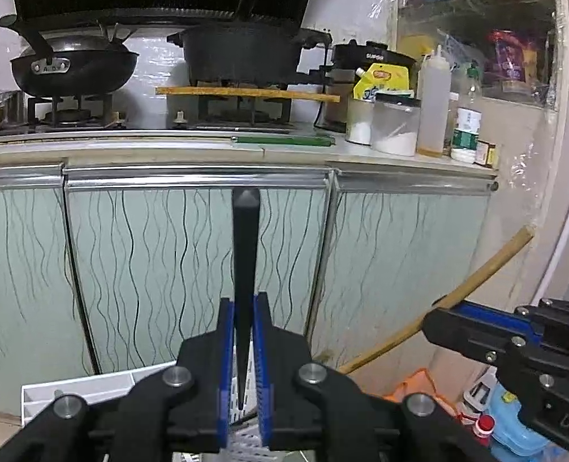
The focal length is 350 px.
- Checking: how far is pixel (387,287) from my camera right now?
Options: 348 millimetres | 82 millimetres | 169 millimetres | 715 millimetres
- 715 millimetres
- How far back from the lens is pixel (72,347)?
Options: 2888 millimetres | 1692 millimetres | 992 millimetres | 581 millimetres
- 581 millimetres
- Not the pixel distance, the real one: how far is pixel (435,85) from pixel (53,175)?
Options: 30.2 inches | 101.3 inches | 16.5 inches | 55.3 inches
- 30.2 inches
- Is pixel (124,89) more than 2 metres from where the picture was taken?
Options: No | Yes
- No
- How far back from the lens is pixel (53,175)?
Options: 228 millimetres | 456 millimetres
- 456 millimetres
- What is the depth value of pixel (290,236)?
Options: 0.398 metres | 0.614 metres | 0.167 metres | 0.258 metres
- 0.614 metres
